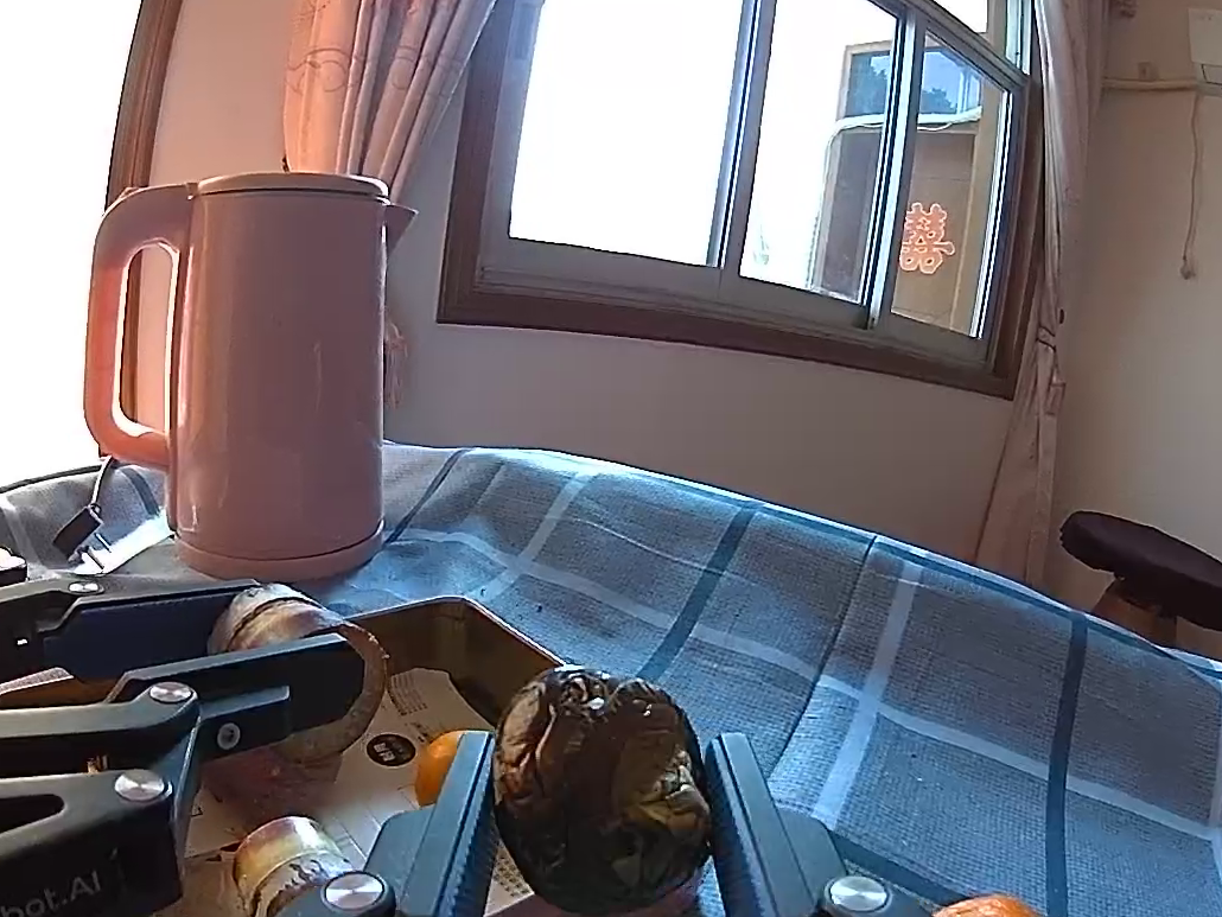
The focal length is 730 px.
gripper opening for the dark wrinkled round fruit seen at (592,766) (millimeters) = 31
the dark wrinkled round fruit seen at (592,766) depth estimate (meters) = 0.100
